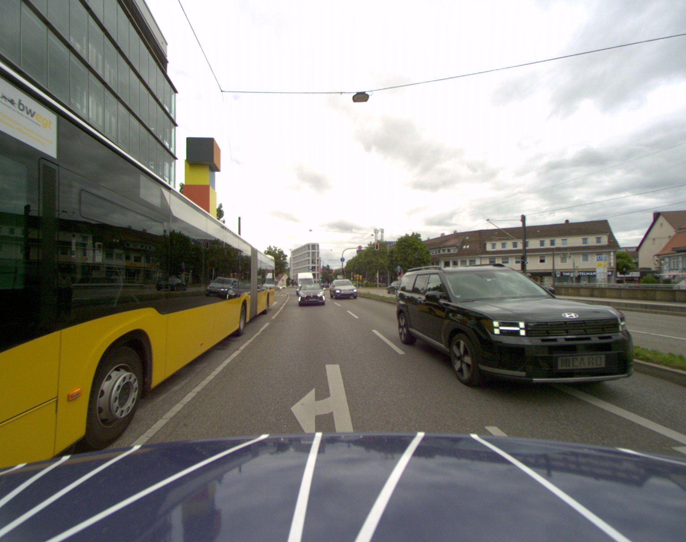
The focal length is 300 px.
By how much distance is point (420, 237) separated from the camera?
2555 inches

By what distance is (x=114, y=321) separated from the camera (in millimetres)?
2913

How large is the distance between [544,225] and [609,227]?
365 inches

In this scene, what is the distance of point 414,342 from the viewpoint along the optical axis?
627 centimetres

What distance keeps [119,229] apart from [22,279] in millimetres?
2539

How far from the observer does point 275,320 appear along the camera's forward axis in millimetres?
12597

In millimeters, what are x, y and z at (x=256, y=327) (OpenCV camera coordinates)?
(-3214, 2093, 10864)

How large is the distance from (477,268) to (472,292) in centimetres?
6068

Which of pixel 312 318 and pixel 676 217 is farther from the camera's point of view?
pixel 676 217

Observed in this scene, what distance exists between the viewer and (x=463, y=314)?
483 centimetres

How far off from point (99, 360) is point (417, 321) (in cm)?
507

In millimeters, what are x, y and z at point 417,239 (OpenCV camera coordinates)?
(14697, -6045, 61542)

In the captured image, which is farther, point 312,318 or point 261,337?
point 312,318

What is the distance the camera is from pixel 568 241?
5650cm

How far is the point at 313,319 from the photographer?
1302cm

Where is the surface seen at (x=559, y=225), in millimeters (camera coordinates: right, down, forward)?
(40806, -8389, 60942)

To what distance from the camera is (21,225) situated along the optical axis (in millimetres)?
1765

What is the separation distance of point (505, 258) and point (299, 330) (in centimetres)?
5968

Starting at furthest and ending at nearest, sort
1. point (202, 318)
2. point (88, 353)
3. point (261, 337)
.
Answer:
point (261, 337) > point (202, 318) > point (88, 353)

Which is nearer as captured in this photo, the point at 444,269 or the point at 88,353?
the point at 88,353

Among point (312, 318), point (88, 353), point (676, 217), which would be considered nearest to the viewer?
point (88, 353)

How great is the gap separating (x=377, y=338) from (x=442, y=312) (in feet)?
12.4

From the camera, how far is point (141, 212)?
126 inches
